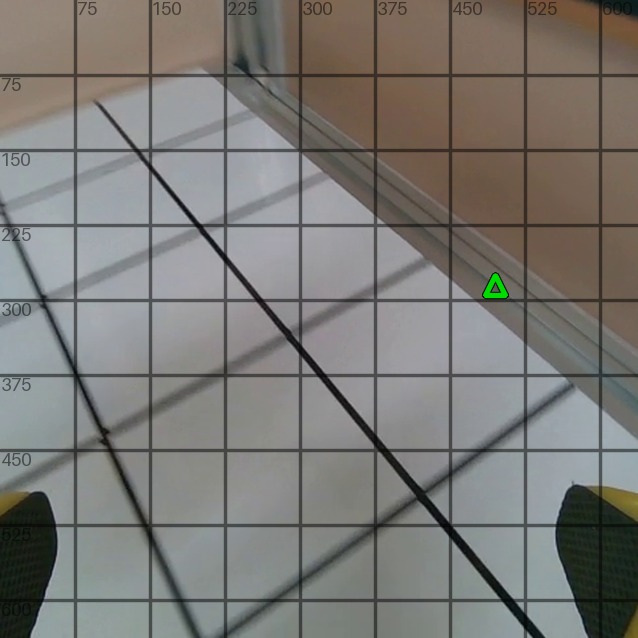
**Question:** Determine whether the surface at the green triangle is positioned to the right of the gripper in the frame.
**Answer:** Yes

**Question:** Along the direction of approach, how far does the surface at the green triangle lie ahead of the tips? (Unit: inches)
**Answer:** 7.8 inches

